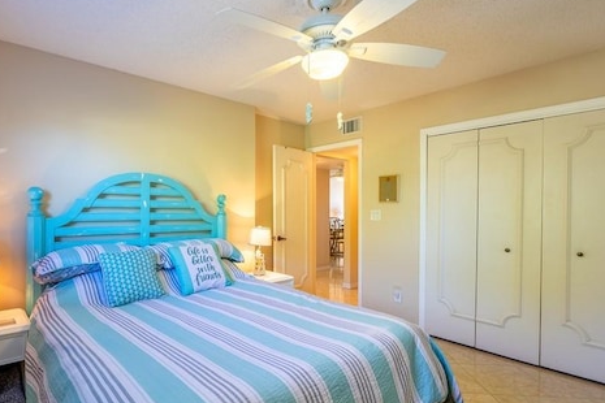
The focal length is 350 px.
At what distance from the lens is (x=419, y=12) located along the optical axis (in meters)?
2.11

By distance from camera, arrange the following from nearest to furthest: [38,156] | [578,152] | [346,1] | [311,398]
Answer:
[311,398]
[346,1]
[38,156]
[578,152]

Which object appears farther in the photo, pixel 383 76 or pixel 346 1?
pixel 383 76

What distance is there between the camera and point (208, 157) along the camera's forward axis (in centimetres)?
336

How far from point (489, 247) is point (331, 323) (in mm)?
2093

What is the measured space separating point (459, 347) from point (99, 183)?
345cm

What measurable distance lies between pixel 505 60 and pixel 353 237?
3.38 m

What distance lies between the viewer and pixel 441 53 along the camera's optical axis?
174 cm

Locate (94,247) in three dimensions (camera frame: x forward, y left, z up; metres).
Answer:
(2.26, 1.45, -0.32)

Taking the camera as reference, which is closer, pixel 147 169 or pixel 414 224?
pixel 147 169

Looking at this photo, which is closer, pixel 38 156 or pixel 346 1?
pixel 346 1

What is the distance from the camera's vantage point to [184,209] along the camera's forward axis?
3072mm

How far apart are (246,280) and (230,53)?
169cm

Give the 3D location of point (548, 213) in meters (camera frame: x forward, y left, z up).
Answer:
(2.88, -1.91, -0.11)

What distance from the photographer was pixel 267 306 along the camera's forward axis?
1.95 meters

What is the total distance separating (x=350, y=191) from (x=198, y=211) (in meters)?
3.05

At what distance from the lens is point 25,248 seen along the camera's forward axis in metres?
2.25

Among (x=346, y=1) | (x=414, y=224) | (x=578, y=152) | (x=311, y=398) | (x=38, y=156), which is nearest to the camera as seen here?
(x=311, y=398)

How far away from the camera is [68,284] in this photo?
203cm

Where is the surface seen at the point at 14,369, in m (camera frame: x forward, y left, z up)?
(2.03, 1.89, -1.10)

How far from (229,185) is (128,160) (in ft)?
3.35

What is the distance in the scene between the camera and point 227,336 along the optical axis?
58.6 inches

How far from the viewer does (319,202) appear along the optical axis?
726 centimetres
